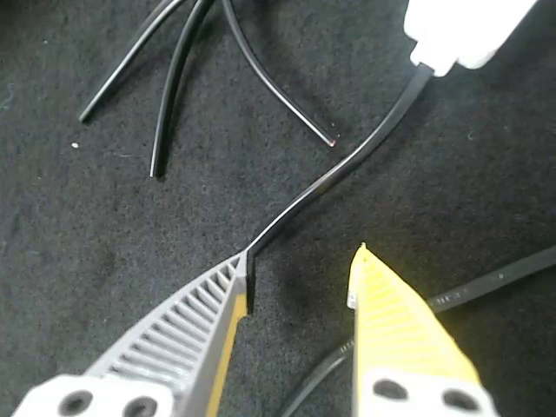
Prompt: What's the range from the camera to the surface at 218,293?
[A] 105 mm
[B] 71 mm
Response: A

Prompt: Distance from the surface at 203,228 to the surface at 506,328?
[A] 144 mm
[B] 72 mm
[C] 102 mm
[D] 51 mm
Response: C

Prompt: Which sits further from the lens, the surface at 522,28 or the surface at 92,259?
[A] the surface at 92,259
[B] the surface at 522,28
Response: A

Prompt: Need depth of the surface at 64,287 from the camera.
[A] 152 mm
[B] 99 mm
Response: A

